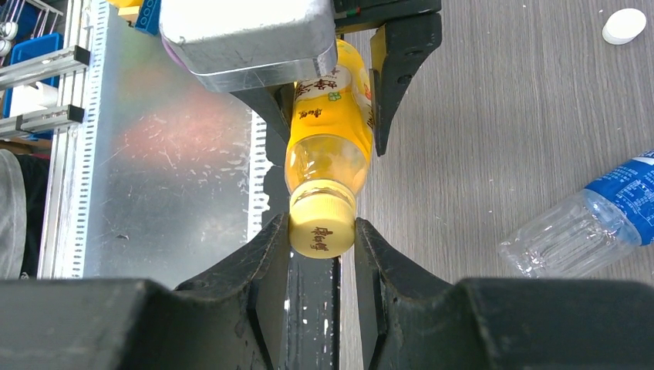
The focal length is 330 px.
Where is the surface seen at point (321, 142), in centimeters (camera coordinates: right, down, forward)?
(-0.4, -2.2, 17.0)

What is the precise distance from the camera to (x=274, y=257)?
9.5cm

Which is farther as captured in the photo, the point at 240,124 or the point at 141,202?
the point at 141,202

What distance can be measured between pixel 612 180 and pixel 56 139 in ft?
2.865

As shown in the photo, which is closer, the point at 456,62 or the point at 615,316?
the point at 615,316

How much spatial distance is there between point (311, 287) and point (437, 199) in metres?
0.192

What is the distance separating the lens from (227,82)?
9.4 centimetres

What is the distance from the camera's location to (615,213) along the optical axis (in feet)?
0.918

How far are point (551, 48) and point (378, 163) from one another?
8.92 inches

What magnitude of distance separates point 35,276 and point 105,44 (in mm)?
572

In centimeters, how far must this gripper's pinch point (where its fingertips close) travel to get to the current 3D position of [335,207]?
1.4

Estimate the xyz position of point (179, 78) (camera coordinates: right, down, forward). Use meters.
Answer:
(-0.249, -0.180, 0.552)

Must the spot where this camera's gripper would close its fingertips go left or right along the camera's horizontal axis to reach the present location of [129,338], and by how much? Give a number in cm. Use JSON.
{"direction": "left", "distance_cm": 1.6}

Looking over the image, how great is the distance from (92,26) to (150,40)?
0.559 ft

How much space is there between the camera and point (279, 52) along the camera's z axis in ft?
0.275

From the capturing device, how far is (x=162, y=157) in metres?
0.544

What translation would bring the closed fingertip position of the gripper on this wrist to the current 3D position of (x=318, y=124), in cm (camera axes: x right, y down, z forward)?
(-0.3, -4.9, 2.7)

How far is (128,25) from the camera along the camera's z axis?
0.615m

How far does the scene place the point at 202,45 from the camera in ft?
0.261

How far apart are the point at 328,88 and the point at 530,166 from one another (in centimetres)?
27.0

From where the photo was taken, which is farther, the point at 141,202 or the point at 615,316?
the point at 141,202

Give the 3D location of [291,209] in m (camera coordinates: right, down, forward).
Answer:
(-0.016, 0.010, 0.148)

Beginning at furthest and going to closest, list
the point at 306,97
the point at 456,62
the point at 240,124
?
the point at 240,124
the point at 456,62
the point at 306,97

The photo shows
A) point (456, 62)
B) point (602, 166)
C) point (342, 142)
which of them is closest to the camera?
point (342, 142)

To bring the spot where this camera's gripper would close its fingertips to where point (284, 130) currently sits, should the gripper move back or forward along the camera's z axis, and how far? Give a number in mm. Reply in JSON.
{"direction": "forward", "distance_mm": 55}

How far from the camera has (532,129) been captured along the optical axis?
14.16 inches

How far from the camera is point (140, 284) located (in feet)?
0.112
